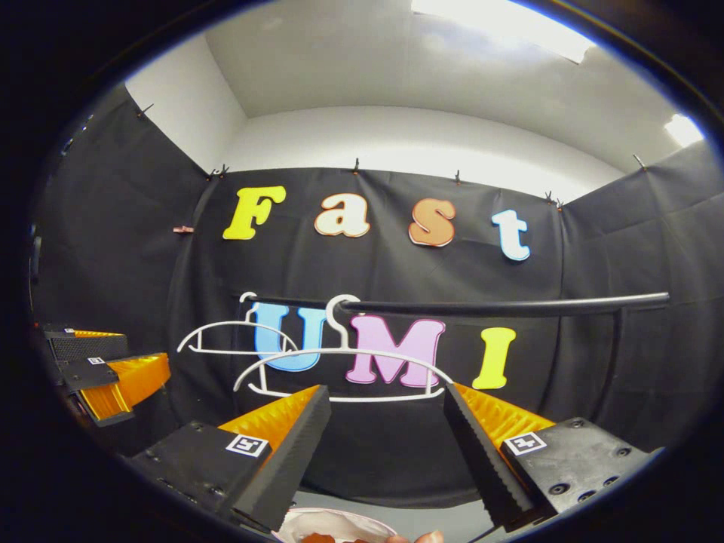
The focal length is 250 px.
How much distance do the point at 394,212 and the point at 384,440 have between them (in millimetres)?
1071

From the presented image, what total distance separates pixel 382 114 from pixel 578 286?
5.963ft

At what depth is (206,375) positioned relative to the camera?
792 mm

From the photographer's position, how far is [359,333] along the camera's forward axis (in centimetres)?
84.4

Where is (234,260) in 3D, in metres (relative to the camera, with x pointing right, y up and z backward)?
(-0.565, 0.057, -0.960)

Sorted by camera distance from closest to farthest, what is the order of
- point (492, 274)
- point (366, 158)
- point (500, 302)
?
point (500, 302) → point (492, 274) → point (366, 158)

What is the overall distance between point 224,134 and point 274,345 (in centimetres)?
183.7

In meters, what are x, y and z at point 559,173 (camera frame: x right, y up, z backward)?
(1.446, 0.864, -1.203)

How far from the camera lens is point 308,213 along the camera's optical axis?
101.9 centimetres

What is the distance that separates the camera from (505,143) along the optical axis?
130.2 cm

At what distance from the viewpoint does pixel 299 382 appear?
0.802m

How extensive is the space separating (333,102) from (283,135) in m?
0.589

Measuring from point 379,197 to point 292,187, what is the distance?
41.8cm

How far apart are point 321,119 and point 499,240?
1.603 metres

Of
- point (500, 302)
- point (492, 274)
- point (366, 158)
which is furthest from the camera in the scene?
point (366, 158)

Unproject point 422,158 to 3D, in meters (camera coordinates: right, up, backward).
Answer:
(0.349, 0.777, -1.283)

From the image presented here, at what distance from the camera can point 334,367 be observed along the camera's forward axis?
0.814 m

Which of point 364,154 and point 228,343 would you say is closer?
point 228,343

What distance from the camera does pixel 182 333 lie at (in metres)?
0.850

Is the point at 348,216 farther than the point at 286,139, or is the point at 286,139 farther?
the point at 286,139

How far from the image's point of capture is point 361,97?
1.482 m

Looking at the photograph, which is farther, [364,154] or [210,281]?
[364,154]

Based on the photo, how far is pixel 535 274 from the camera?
89.0cm
